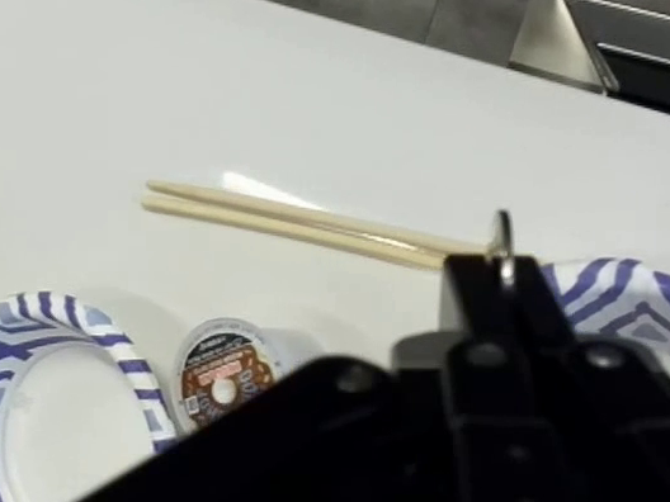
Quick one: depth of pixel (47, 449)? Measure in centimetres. 43.2
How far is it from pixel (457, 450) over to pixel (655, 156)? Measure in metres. 0.239
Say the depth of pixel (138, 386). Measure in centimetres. 36.9
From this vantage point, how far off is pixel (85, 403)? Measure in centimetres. 42.2
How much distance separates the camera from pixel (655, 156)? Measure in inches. 12.3
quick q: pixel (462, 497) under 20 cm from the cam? yes
